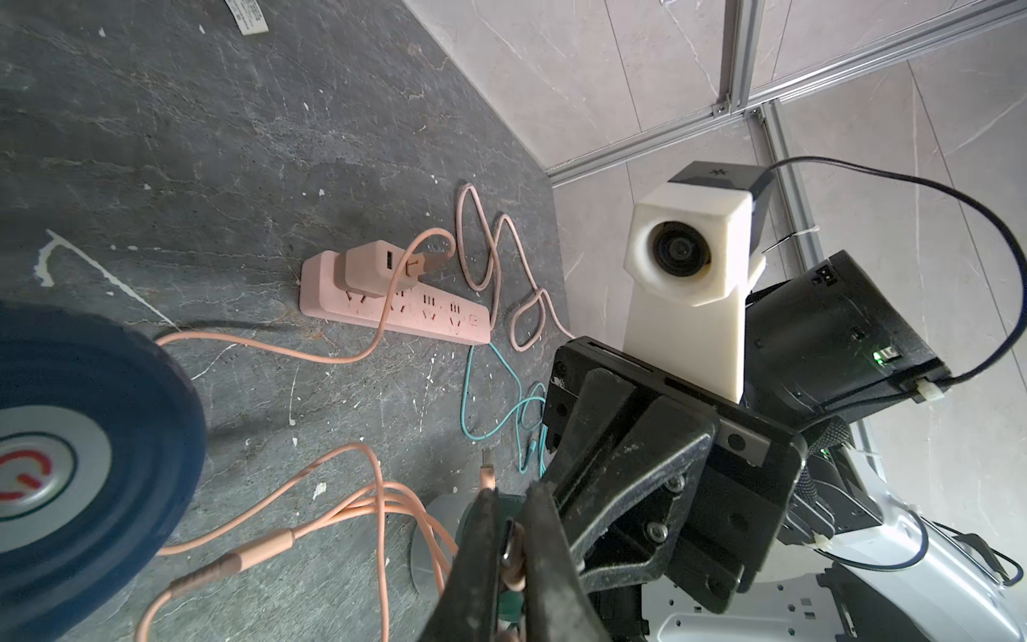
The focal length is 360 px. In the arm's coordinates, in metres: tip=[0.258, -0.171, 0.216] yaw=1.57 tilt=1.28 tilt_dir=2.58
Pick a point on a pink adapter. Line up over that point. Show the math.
Pink adapter: pixel (378, 267)
Where the gripper would land: (166, 507)
Gap right in the image ≈ 0.041 m
Gap up in the image ≈ 0.136 m
Image right, in the arm's axes = (cos(yaw), sin(yaw)) = (cos(1.57), sin(1.57)) = (0.001, 1.000)
Image up, in the arm's axes = (-sin(yaw), cos(yaw)) = (-1.000, 0.001)
Move = gap right · image right + gap up · image up = 0.041 · (0.001, 1.000) + 0.136 · (-1.000, 0.001) = (-0.136, 0.041) m
New position = tip + move = (0.258, -0.171) + (-0.136, 0.041) = (0.122, -0.130) m
Length of the move = √((-0.136)² + 0.041²) = 0.142 m
Lined up before moving (within 0.02 m)? 0.142 ≥ 0.02, so no
